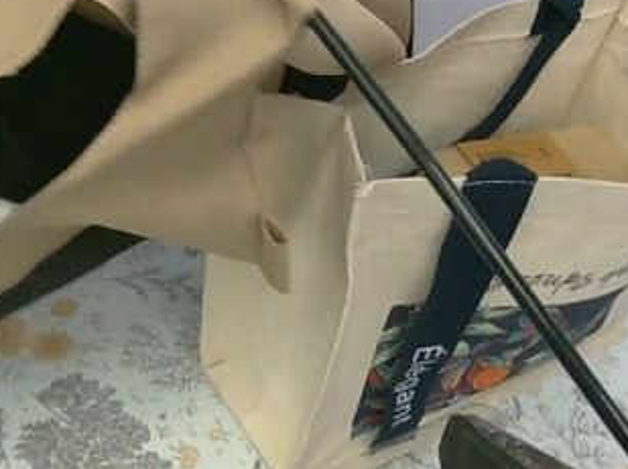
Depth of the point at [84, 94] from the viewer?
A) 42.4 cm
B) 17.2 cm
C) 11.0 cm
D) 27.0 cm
A
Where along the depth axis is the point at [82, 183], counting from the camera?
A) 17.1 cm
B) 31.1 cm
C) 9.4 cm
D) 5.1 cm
B
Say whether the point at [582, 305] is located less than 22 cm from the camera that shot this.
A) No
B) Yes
A
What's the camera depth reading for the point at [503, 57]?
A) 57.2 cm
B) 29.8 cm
A
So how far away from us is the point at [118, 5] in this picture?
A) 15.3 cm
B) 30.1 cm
B
